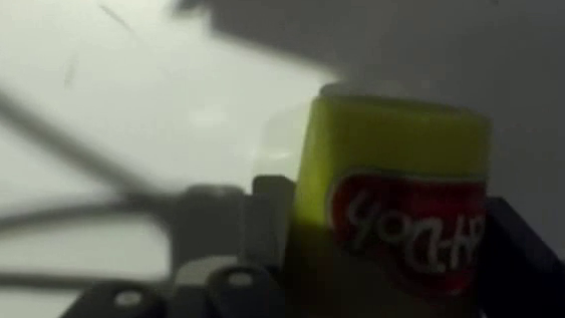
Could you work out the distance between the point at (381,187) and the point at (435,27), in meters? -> 0.050 meters
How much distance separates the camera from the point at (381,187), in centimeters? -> 14.4 centimeters
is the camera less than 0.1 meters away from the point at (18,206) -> No
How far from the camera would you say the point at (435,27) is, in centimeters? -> 17.4 centimeters
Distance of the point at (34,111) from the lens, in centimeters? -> 17.6 centimeters
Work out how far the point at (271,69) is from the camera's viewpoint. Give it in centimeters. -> 17.5 centimeters
